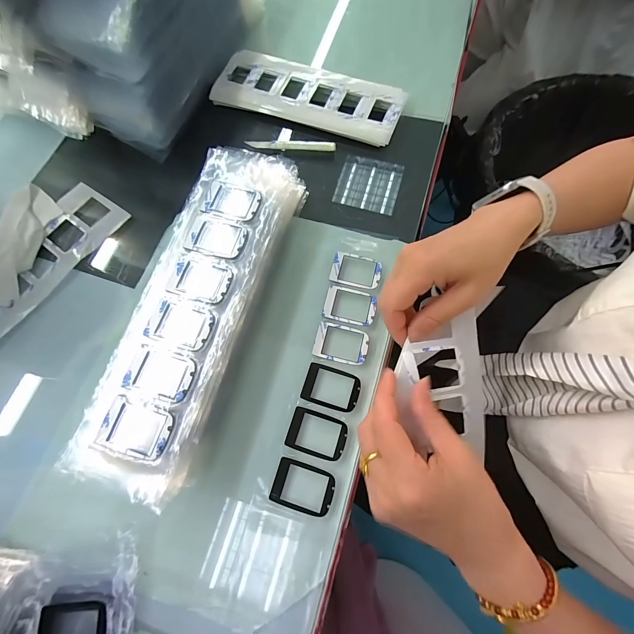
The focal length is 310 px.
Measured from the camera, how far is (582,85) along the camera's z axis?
2.265ft

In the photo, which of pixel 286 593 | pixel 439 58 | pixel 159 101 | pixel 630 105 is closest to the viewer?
pixel 286 593

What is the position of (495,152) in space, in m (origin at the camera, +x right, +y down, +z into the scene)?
(0.369, -0.340, 0.649)

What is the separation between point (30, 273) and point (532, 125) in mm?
947

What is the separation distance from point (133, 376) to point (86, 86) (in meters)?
0.321

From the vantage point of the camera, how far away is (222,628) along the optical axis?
24.1 cm

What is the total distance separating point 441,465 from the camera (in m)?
0.199

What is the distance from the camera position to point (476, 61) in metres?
0.910

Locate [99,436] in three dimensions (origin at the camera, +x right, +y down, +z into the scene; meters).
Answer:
(-0.160, 0.088, 0.230)

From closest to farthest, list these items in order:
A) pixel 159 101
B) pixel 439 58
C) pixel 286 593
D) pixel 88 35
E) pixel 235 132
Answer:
pixel 286 593 < pixel 88 35 < pixel 159 101 < pixel 235 132 < pixel 439 58

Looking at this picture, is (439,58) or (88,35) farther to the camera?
(439,58)

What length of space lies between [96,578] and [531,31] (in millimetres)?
1175

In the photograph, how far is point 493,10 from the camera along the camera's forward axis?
2.995 ft

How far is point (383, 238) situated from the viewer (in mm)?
345

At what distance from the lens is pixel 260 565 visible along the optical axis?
0.253 meters

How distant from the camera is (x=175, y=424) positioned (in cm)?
23.2

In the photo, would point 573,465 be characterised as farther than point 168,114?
No

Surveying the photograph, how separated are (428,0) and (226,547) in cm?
77.2

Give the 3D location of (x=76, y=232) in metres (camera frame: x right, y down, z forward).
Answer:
(-0.278, -0.097, 0.362)

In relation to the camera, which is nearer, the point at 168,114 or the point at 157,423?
the point at 157,423

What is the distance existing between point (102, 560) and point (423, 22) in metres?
0.821

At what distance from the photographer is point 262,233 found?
282 millimetres
